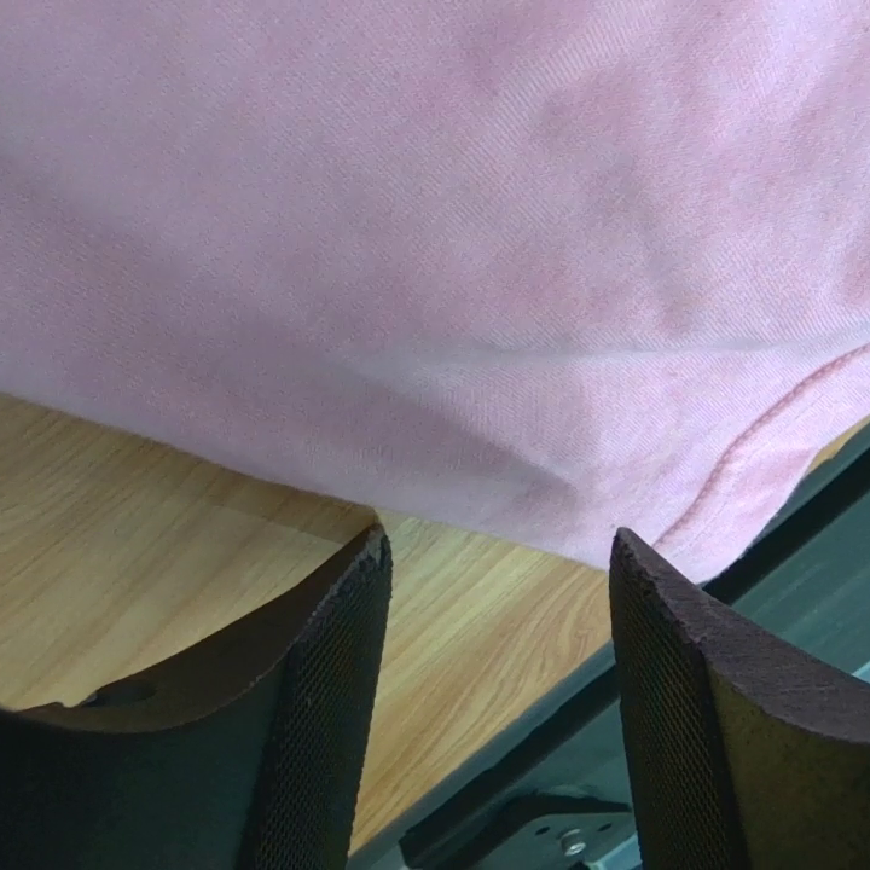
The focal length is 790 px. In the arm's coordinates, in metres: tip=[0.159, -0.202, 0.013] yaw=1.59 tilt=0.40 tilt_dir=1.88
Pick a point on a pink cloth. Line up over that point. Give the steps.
Pink cloth: pixel (442, 236)
Spot straight below the gripper: (487, 524)
Error right in the image ≈ -0.006 m
Error up in the image ≈ 0.062 m
Image right, in the arm's axes = (cos(yaw), sin(yaw)) = (cos(1.59), sin(1.59)) = (-0.019, 1.000)
Image up, in the arm's axes = (-sin(yaw), cos(yaw)) = (-1.000, -0.019)
Move = error right × image right + error up × image up = -0.006 × (-0.019, 1.000) + 0.062 × (-1.000, -0.019) = (-0.062, -0.007) m
Target = tip + move = (0.159, -0.202) + (-0.062, -0.007) = (0.097, -0.209) m
Distance to move = √((-0.062)² + (-0.007)²) = 0.062 m
Lined up to begin with (within 0.02 m)? 0.062 ≥ 0.02, so no
